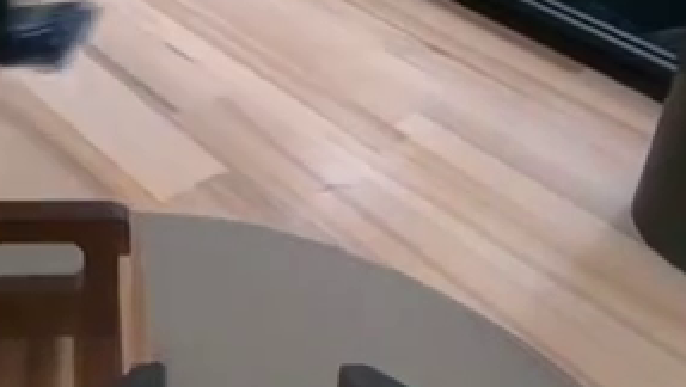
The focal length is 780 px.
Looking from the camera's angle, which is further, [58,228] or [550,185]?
[550,185]

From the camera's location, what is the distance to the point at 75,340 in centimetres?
24.9

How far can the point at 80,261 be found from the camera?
0.239m

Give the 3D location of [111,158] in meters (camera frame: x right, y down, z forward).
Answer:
(-0.108, -0.017, 0.353)

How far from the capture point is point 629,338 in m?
0.330

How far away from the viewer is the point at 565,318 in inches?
13.04

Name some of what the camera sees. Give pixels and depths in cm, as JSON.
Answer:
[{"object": "wooden tray", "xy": [3, 347], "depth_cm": 24.1}]

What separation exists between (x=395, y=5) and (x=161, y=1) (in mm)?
154

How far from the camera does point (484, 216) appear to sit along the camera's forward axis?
0.375 m

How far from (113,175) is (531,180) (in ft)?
0.666

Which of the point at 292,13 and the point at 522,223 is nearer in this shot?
the point at 522,223

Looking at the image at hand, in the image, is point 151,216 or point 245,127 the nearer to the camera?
point 151,216

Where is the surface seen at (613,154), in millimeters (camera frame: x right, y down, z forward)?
(136, -19, 440)

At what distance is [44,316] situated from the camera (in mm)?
243

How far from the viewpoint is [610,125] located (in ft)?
1.522

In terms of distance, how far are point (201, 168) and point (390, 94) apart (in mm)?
132

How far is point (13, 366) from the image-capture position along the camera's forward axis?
238mm

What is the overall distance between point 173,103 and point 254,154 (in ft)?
0.185
